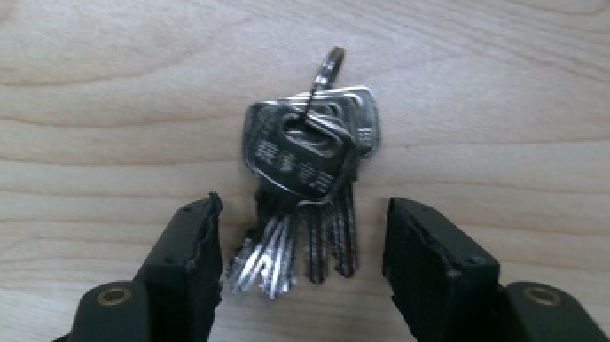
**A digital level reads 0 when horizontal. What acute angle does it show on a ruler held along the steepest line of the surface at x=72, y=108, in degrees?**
0°

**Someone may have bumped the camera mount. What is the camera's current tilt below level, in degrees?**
84°

